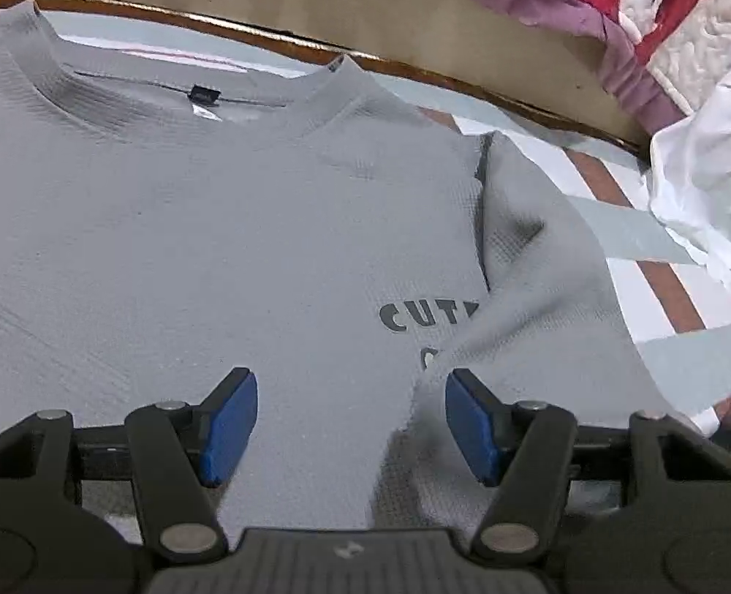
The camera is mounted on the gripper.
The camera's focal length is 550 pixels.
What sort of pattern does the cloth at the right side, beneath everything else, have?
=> It has stripes and blocks of white, brown and pale grey-blue.
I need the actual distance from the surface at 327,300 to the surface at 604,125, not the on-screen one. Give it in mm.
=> 449
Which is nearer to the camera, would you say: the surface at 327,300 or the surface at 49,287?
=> surface at 49,287
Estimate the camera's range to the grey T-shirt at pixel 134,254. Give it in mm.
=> 184
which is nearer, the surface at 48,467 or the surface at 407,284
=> surface at 48,467
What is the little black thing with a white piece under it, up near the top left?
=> A clothing label inside the neckline
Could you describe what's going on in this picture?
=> A grey top is spread out on a striped cloth, with one sleeve folded across its front. A black gripper with blue pads on its fingers reaches in from the bottom of the view. Some white fabric and a pink and red quilted cloth sit at the upper right.
